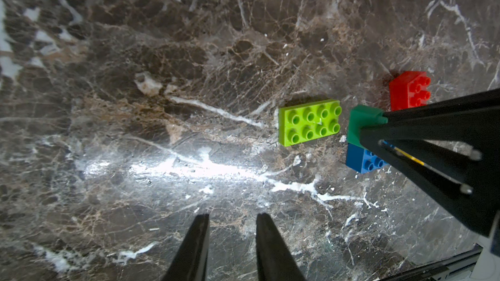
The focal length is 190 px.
(1) To center the long lime-green studded plastic brick at (309, 121) on the gripper's axis, what sideways and vertical motion is required?
Solution: right: 69 millimetres, up: 7 millimetres
(2) Which way is the blue brick at (362, 160) from the gripper, left or right?
Solution: right
(3) How far forward is the long lime-green studded plastic brick at (309, 121), measured from the fingertips along where the gripper points?
Solution: approx. 87 millimetres
(4) How far must the end effector move forward until its tips are level with the blue brick at (362, 160)?
Solution: approx. 99 millimetres
